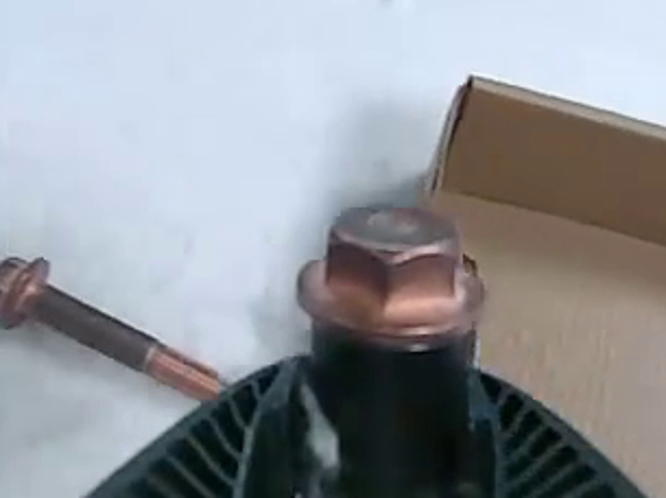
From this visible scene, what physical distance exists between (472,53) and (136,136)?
11.1cm

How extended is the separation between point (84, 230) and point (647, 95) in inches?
7.21

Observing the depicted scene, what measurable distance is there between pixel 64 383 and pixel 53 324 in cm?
1.5

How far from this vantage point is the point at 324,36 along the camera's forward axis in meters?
0.316

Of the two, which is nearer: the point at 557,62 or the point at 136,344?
the point at 136,344

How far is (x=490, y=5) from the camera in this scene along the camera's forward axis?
329 millimetres

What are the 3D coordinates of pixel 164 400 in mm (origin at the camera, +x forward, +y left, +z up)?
(258, 43, -39)

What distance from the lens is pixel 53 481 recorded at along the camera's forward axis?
24.7 cm

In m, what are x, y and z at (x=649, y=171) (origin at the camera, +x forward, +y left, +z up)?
(0.263, -0.086, 0.021)

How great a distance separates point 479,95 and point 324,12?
0.087 meters

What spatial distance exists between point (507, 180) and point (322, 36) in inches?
3.16

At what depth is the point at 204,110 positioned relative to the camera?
299 millimetres

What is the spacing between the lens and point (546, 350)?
10.71 inches

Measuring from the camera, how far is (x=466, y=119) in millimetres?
263

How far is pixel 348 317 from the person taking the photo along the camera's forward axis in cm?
10.0

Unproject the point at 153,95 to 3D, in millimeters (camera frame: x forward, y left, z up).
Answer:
(300, 53, 46)

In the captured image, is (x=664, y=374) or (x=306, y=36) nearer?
(x=664, y=374)

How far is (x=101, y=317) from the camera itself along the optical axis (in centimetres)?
25.6

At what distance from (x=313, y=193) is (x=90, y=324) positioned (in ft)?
0.243

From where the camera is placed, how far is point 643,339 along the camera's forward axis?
0.906 ft
